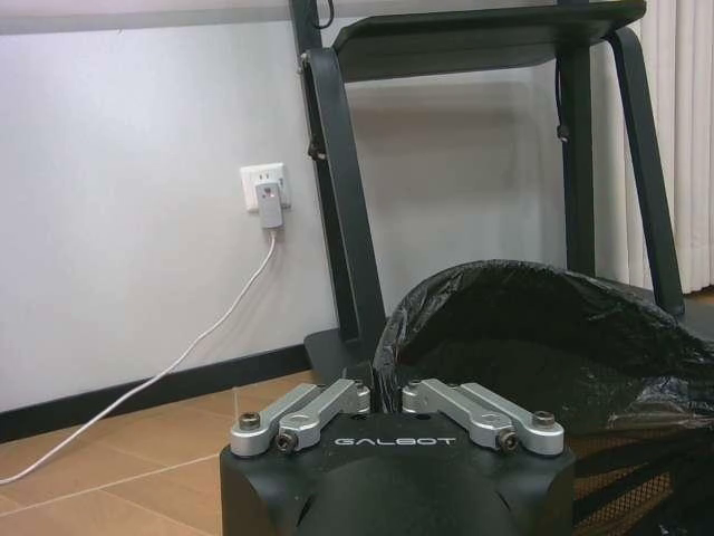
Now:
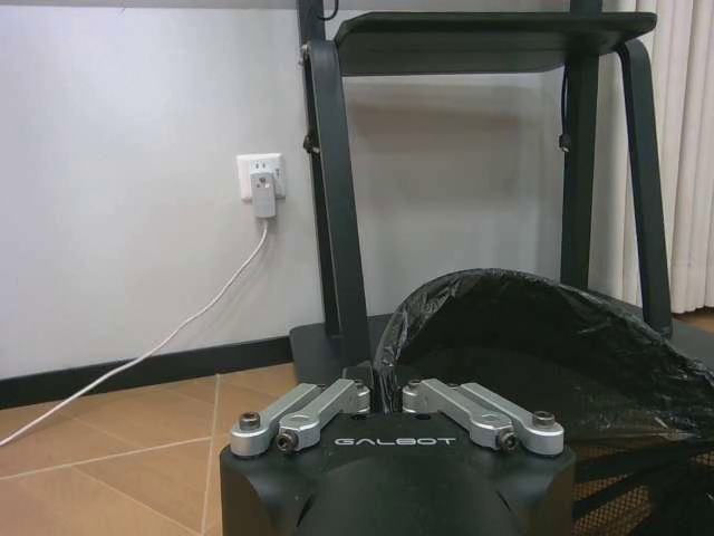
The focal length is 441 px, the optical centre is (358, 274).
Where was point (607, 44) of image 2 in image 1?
[598, 33]
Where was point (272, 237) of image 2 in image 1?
[280, 246]
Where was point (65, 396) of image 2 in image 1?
[84, 421]
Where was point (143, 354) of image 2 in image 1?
[160, 372]
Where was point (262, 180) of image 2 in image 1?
[267, 190]
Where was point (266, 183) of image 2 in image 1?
[271, 193]
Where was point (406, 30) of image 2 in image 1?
[405, 32]
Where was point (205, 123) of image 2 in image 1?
[207, 138]
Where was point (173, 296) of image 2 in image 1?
[186, 312]
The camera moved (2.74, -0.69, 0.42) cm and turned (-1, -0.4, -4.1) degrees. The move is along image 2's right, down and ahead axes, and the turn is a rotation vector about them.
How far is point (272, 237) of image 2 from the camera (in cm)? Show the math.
Same point in image 1: (280, 246)
Lens distortion: small
Corrected for the turn = (280, 246) rotated by (1, 0.4, 4.1) degrees = (286, 233)
Disparity in x = 286 - 272 = 14 px
Pixels from centre = 286 - 358 = -72 px
Depth = (focal length * move right - pixels from centre * move ahead) / disparity = (441 * 2.74 - (-72) * 0.42) / 14 = (1208.34 - (-30.24)) / 14 = 1238.58 / 14 = 88.5 cm
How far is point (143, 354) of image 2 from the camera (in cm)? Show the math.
Same point in image 1: (160, 372)
Lens distortion: small
Corrected for the turn = (160, 372) rotated by (1, 0.4, 4.1) degrees = (158, 349)
Disparity in x = 158 - 143 = 15 px
Pixels from centre = 158 - 358 = -200 px
Depth = (focal length * move right - pixels from centre * move ahead) / disparity = (441 * 2.74 - (-200) * 0.42) / 15 = (1208.34 - (-84)) / 15 = 1292.34 / 15 = 86.2 cm
